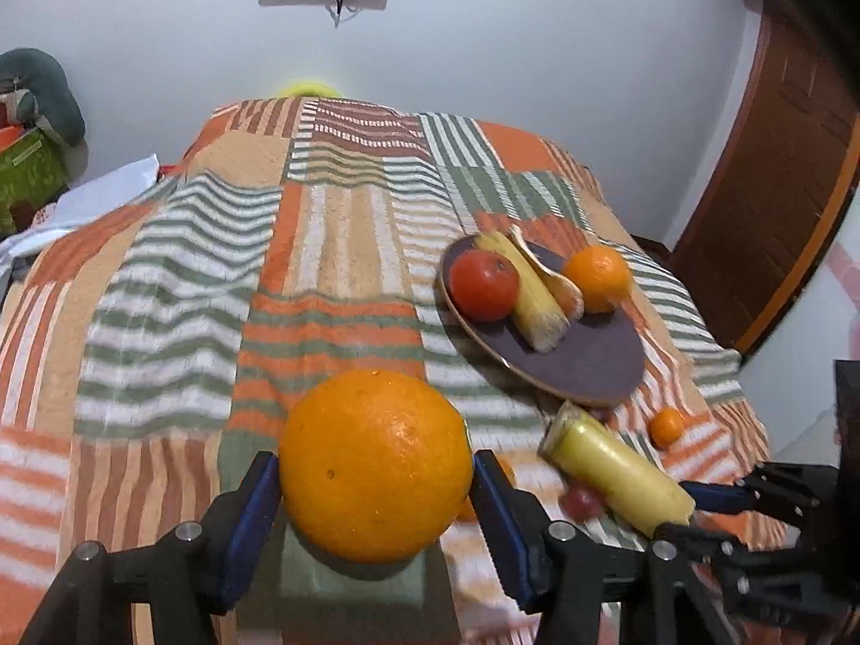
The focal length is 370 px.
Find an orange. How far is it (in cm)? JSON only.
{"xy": [374, 449], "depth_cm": 9.7}
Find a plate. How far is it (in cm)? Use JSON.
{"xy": [595, 367], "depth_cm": 25.7}
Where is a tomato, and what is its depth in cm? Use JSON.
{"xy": [485, 282], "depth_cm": 23.0}
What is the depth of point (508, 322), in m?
0.263
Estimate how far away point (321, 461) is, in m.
0.099
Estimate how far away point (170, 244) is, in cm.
24.0
